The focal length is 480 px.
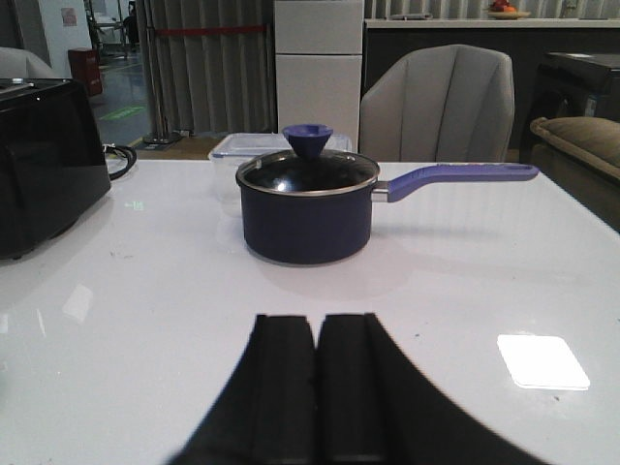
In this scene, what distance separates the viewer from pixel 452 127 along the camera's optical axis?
5.210 feet

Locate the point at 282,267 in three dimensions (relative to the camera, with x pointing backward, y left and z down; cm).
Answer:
(-55.0, 2.8, 5.4)

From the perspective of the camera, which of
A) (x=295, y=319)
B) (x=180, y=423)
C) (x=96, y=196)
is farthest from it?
(x=96, y=196)

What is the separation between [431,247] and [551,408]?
268mm

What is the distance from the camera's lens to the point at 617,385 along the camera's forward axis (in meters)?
0.377

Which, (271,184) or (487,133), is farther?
(487,133)

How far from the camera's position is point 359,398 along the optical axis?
0.285ft

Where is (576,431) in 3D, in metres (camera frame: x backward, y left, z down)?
(-0.335, -0.188, 0.147)

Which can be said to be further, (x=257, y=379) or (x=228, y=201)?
(x=228, y=201)

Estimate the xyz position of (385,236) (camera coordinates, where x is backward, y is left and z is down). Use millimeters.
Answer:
(-627, -103, 20)

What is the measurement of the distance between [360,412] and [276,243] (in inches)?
18.52

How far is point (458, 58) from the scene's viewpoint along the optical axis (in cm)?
158.1

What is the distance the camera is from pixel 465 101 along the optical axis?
1544 millimetres

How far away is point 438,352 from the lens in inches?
16.31

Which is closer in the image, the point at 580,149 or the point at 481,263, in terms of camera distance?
the point at 481,263

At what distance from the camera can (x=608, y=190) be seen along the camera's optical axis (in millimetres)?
1289

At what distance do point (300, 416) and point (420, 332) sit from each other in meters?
0.382

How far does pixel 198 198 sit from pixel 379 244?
311mm

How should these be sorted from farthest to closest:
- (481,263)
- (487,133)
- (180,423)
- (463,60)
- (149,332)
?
(463,60)
(487,133)
(481,263)
(149,332)
(180,423)

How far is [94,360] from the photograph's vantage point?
40.3 centimetres

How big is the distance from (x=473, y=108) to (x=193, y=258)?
1230 millimetres

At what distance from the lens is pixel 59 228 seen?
2.008 feet

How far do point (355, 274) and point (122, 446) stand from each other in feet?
0.958
